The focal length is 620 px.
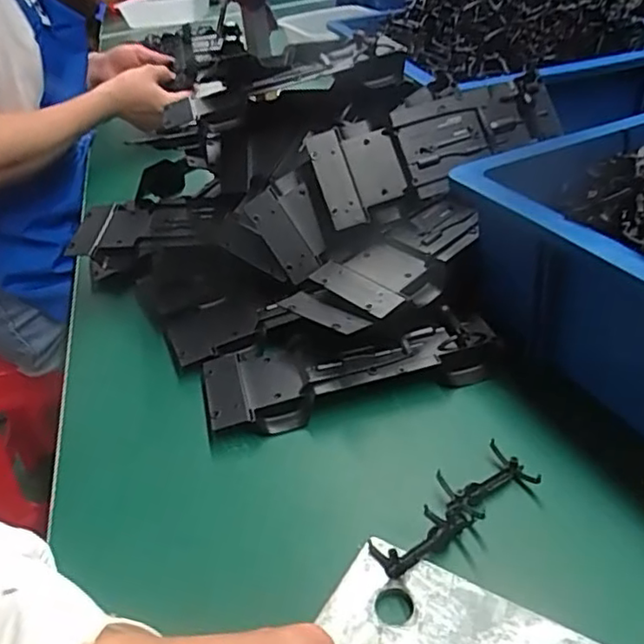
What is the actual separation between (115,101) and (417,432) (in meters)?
0.670

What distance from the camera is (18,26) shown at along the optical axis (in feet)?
2.530

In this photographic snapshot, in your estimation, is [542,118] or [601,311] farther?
[542,118]

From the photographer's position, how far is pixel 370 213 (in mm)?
463

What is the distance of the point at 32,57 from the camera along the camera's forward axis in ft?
2.615

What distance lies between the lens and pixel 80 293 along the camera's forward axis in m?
0.576

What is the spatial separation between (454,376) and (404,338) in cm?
4.2

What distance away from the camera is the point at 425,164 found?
0.467m

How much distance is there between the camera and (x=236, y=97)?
19.18 inches

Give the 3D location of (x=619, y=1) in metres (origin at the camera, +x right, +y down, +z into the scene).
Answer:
(0.336, -0.363, 0.700)

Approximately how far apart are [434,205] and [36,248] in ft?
1.964

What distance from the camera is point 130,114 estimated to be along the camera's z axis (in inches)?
32.80

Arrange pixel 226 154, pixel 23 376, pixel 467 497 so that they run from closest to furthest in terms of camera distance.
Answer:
pixel 467 497, pixel 226 154, pixel 23 376

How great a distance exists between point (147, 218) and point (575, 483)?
395mm

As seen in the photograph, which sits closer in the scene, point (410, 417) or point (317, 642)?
point (317, 642)

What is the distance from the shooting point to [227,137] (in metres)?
0.498

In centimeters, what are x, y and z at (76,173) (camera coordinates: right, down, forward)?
(-34.2, -20.8, 86.3)

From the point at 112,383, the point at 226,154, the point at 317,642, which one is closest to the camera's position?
the point at 317,642

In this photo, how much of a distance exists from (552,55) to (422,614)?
0.595m

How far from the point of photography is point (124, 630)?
220mm

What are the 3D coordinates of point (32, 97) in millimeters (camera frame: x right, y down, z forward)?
(-376, -292, 804)

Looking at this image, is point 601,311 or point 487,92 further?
point 487,92

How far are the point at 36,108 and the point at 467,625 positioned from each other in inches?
31.49
